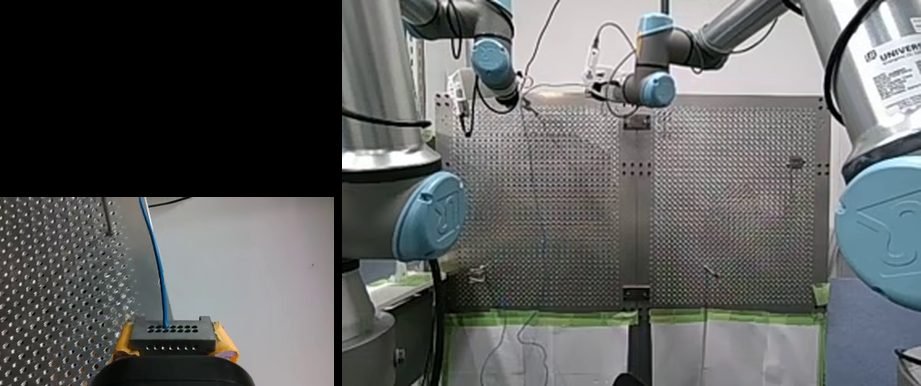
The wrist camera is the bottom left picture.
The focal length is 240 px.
Input: Distance between point <199, 248> and point <319, 377> please
Measure in m.
Output: 0.314
Input: Distance of point <127, 217> from camera < 0.8 m?
Output: yep
Input: Depth check: is point <229, 271> in front of point <65, 343> from the camera's point of view?
Output: nope
Input: How far off is point <67, 239> from point <229, 271>? Measure in m.
Output: 0.288
Input: Along the viewing direction, how far away is point <67, 239>? Measure in m.
Output: 0.400
Input: How far is point <127, 217> located from point <65, 343>? Measure in m.
Output: 0.237
Input: How far is point <319, 377> from where the picture was taken? Measure in m.
Output: 0.421
Input: Quick one: depth of point <199, 248>? Measure in m.
Output: 0.434
